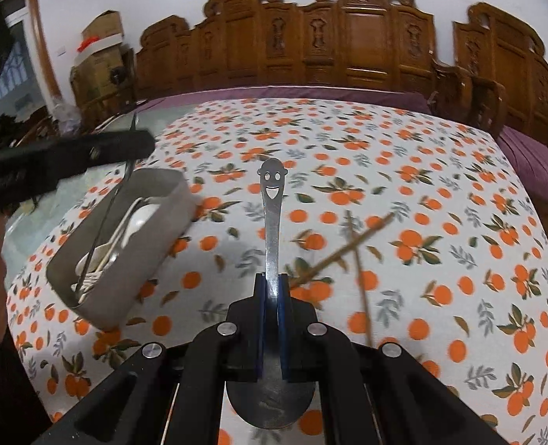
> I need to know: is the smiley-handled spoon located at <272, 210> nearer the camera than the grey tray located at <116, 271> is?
Yes.
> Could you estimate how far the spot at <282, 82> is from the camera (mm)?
1150
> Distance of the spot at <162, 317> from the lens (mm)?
202
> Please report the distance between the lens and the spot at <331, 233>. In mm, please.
250
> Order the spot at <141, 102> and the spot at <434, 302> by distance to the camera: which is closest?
spot at <434, 302>
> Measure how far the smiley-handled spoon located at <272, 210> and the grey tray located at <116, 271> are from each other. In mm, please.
165
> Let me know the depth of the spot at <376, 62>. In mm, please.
895
